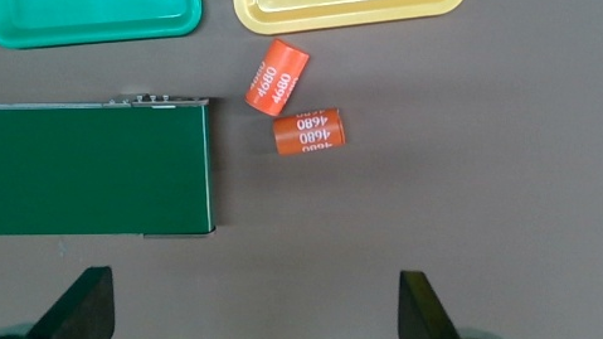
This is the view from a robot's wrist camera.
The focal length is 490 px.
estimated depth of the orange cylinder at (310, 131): 566 mm
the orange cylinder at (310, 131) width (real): 43 mm
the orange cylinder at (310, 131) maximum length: 79 mm
